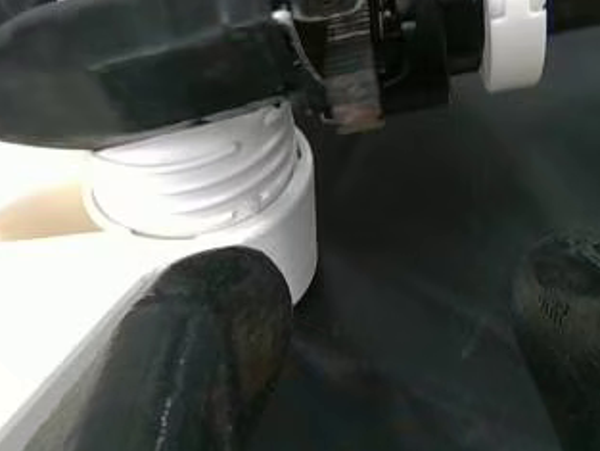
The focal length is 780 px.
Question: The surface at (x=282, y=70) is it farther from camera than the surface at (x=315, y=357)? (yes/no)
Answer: no

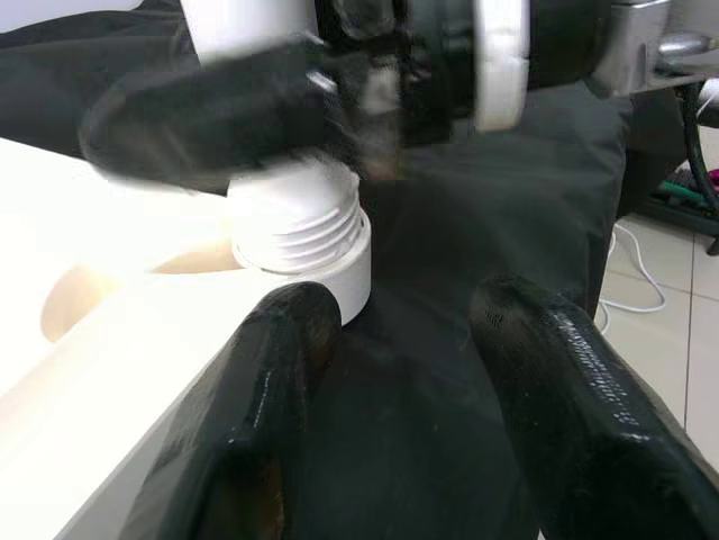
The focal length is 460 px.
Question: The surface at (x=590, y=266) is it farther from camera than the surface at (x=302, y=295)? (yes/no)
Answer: yes

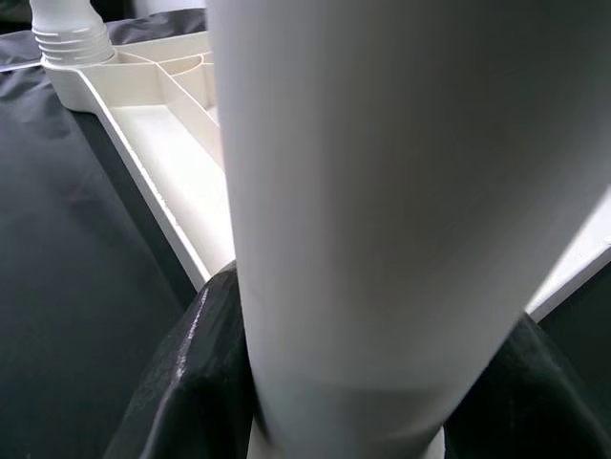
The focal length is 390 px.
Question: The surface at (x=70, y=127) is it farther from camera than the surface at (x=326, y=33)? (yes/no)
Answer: yes

